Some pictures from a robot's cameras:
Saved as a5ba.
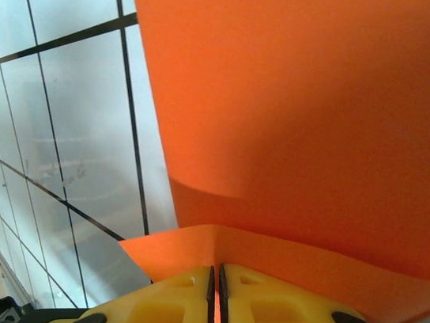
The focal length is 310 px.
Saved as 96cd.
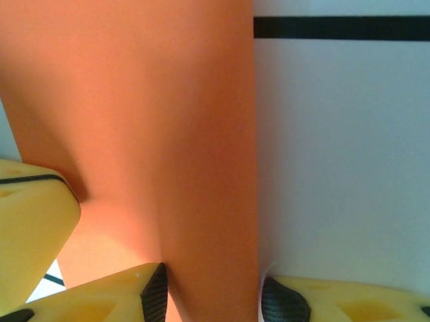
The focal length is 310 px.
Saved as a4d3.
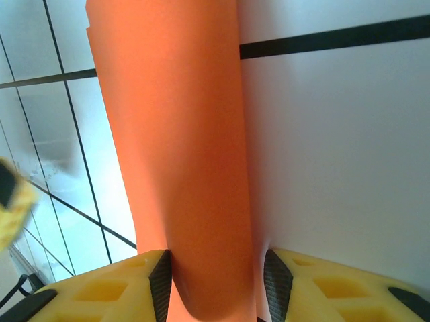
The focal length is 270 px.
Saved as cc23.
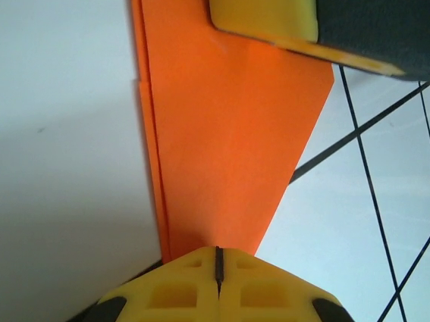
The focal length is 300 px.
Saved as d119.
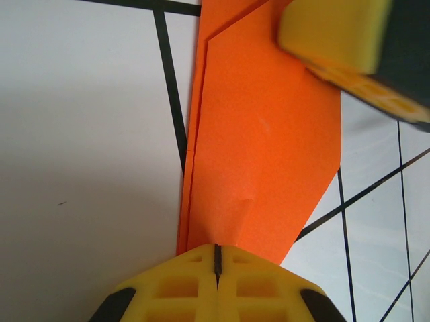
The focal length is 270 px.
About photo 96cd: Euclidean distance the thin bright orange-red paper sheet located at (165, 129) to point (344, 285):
5.6 cm.
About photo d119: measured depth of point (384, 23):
7.6 cm.
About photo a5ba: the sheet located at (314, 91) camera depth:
6.8 cm.
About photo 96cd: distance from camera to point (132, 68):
7.1 cm.
